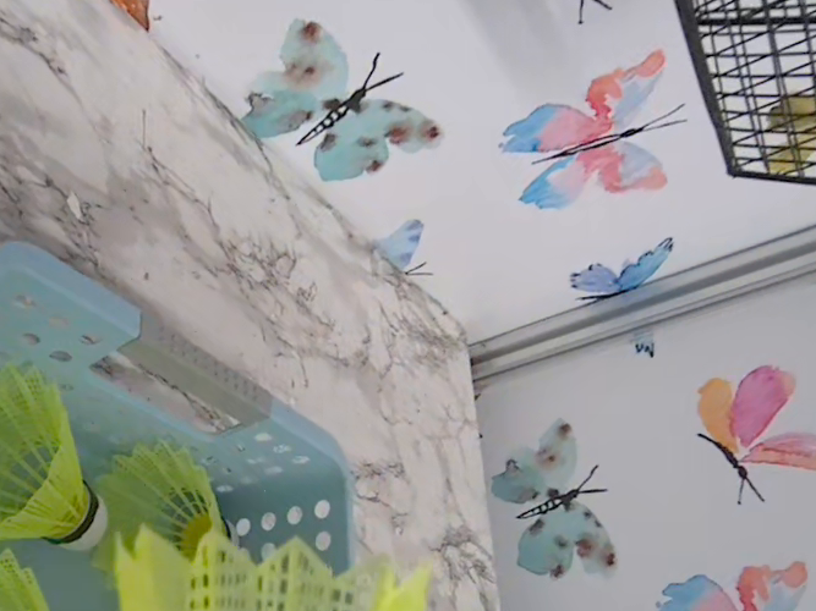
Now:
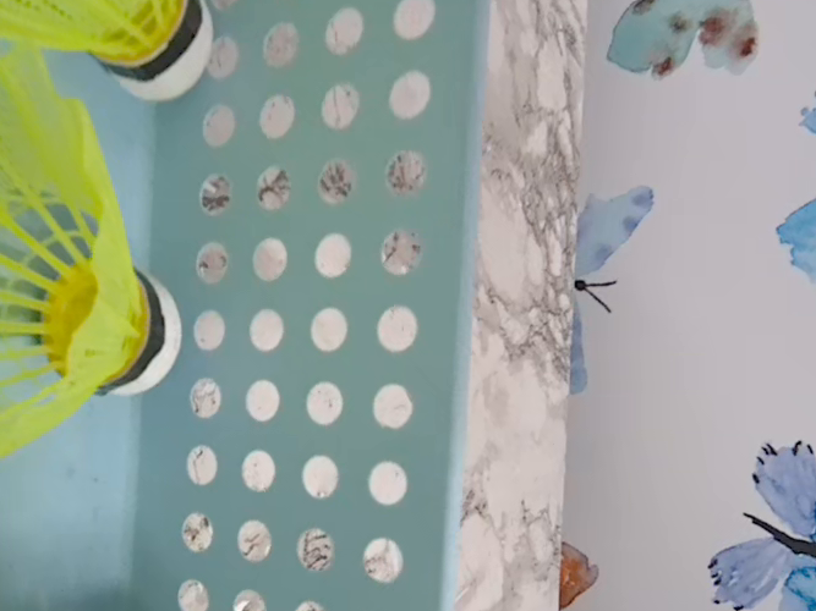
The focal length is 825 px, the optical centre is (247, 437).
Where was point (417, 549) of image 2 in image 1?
out of view
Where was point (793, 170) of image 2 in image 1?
out of view
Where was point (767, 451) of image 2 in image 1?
out of view
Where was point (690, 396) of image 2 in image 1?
out of view
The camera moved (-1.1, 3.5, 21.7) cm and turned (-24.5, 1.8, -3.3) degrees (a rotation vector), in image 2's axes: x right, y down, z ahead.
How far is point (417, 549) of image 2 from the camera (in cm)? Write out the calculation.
In image 1: out of view, so can't triangulate
Depth ~ 17.0 cm
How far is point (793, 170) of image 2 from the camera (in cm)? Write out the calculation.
In image 1: out of view, so can't triangulate
Depth ~ 52.8 cm
